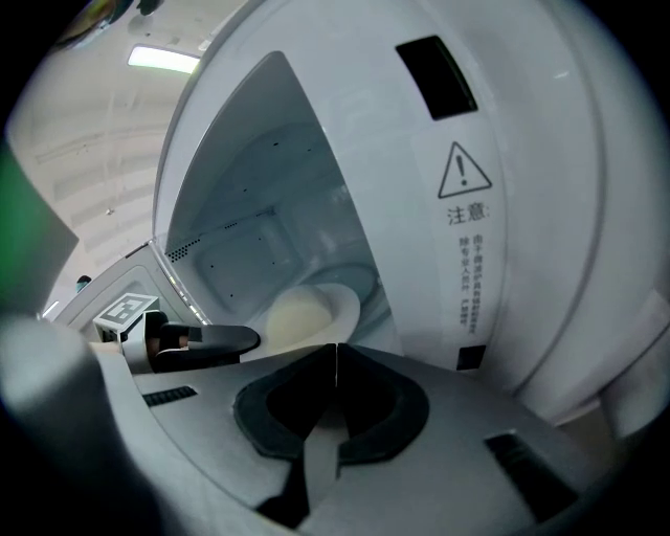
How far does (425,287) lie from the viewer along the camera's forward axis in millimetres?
48

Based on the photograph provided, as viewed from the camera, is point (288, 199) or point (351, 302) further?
point (288, 199)

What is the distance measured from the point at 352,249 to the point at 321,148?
0.716 ft

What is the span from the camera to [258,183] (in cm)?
20.4

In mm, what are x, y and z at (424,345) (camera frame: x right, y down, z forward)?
(39, 36, 61)

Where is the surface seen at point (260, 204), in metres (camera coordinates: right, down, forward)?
(-0.157, -0.125, 0.291)

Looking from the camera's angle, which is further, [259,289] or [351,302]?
[259,289]

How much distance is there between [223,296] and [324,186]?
282 millimetres

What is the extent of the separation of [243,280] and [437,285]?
31.8 cm

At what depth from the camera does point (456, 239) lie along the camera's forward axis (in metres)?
0.037

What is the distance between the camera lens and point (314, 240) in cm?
39.0

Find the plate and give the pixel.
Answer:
(341, 304)

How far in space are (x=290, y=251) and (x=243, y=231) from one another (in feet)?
0.426

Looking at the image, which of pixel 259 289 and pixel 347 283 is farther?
pixel 259 289

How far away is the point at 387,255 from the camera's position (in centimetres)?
4.8

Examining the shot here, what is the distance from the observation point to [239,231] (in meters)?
0.284

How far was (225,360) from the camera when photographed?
4.97 inches

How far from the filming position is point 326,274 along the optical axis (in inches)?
12.00
